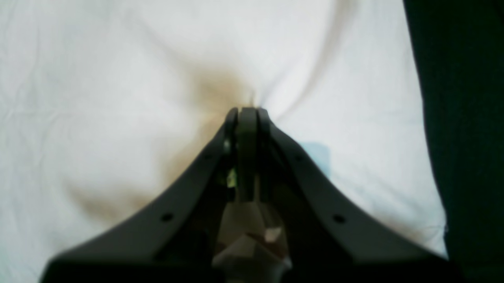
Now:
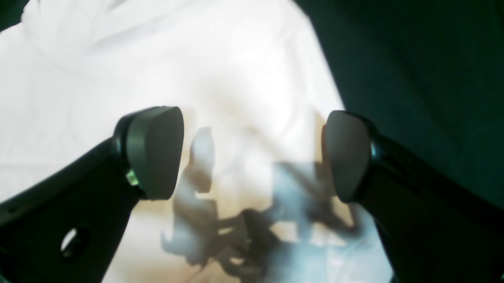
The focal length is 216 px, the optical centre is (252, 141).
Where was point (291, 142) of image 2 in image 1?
[347, 82]
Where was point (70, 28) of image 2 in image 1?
out of view
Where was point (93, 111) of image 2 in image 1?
[72, 35]
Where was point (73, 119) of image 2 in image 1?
[46, 45]
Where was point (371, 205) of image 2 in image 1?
on the gripper
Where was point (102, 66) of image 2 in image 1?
out of view
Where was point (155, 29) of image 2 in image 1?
out of view
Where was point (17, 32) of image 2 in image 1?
out of view
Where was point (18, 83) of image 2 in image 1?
out of view
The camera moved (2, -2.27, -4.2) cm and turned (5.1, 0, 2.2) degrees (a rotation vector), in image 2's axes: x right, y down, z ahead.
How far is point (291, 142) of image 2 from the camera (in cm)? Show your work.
Same point in image 1: (347, 82)
Lens distortion: small
Corrected for the turn = (347, 82) rotated by (-5.1, 0, -2.2) degrees = (343, 99)
Shift in x = 343 - 291 = 52 px
Pixels from centre = 343 - 252 = 91 px
Depth = (focal length × move right - pixels from centre × move ahead) / shift = (216 × 2 - 91 × (-4.2)) / 52 = (432 - (-382.2)) / 52 = 814.2 / 52 = 15.7 cm
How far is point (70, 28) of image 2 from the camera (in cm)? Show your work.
Same point in image 1: out of view, so can't triangulate
Depth by eye ≈ 17.2 cm
